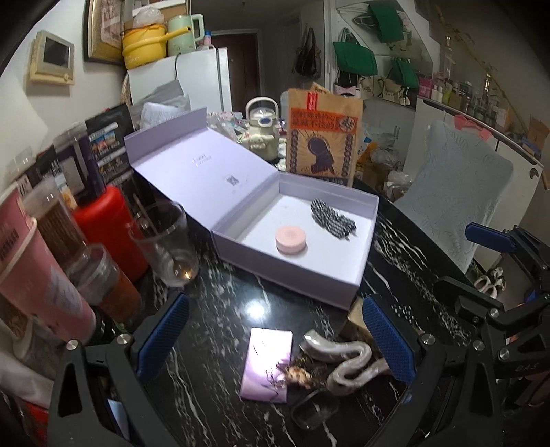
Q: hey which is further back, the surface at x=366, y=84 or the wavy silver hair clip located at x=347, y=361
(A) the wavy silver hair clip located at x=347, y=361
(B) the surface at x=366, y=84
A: B
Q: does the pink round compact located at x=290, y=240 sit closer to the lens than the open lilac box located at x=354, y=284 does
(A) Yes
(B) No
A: B
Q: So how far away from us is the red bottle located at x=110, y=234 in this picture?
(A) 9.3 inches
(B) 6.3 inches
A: A
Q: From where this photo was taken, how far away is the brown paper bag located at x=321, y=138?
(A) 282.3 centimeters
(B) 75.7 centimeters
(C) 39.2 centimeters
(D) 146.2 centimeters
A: C
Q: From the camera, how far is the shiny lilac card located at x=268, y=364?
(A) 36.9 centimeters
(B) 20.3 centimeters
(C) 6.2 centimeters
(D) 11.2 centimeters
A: B
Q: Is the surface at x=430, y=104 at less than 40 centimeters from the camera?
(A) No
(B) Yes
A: A
